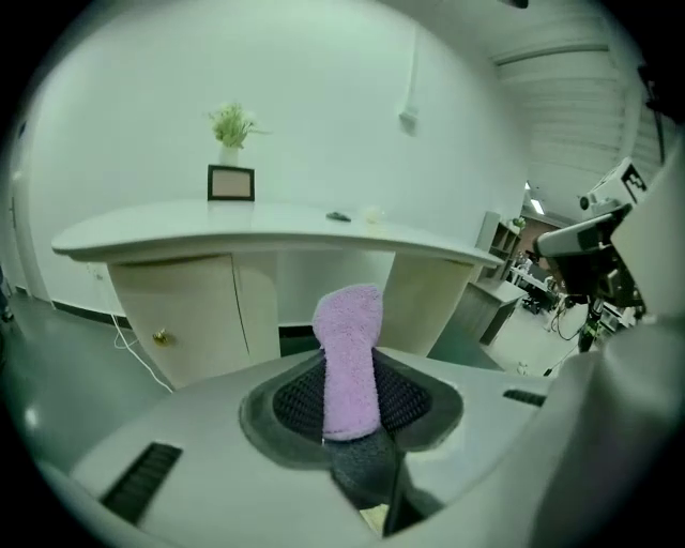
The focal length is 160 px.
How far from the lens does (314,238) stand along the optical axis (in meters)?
0.181

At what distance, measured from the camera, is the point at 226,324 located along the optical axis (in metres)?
0.236

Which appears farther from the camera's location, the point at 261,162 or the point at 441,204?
the point at 441,204

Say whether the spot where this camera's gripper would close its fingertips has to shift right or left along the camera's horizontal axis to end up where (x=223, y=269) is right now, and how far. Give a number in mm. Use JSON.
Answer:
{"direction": "left", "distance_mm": 184}

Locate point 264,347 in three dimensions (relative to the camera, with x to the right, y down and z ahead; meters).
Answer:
(-0.201, 0.188, 0.362)

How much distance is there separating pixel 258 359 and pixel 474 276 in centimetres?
161.8

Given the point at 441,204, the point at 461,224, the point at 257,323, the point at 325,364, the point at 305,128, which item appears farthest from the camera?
the point at 461,224

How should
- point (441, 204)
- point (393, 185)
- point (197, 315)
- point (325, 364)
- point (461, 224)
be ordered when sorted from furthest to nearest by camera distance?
point (461, 224), point (441, 204), point (393, 185), point (197, 315), point (325, 364)

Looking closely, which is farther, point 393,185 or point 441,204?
point 441,204

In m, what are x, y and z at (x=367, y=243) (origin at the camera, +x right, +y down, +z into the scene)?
(0.032, -0.040, 0.217)

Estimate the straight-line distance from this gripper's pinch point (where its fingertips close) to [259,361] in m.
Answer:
0.370

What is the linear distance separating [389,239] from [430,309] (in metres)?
0.373

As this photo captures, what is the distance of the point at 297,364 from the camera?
7.7 cm

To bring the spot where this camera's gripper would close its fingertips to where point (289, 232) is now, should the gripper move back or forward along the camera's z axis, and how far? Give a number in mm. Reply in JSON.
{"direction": "forward", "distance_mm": 52}

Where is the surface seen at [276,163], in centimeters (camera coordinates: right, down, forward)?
(-26.9, -43.6, 54.0)

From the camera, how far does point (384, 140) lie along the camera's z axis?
61.7 centimetres

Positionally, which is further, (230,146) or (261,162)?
(261,162)

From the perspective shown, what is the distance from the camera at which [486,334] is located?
1468mm

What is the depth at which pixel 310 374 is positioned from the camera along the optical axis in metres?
0.074

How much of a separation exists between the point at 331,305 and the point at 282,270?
70.7 cm

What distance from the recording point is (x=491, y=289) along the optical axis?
3.696 feet

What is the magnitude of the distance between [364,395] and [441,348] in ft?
4.281

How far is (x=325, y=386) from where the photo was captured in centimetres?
8.3

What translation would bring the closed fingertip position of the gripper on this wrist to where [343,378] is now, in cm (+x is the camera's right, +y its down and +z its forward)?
(-0.9, 0.7, -2.8)

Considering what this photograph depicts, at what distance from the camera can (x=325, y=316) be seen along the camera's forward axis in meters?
0.105

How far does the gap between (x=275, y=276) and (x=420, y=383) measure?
1.111ft

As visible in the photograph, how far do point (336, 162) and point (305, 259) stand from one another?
465 millimetres
